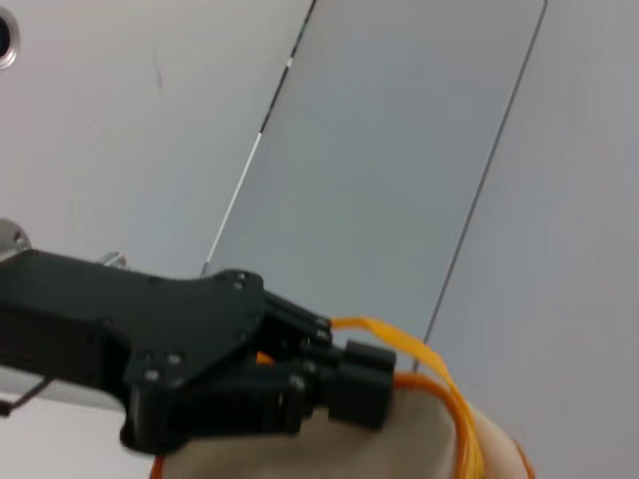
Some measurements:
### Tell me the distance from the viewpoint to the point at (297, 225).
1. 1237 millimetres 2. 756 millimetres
2

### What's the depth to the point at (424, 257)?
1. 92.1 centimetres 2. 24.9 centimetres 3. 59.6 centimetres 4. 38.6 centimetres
3

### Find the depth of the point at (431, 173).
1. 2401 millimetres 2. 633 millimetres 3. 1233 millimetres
2

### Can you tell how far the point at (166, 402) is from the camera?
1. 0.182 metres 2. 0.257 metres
1

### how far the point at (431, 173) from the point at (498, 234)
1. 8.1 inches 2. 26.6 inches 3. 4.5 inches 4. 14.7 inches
3

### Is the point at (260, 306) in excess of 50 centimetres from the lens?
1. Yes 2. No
2

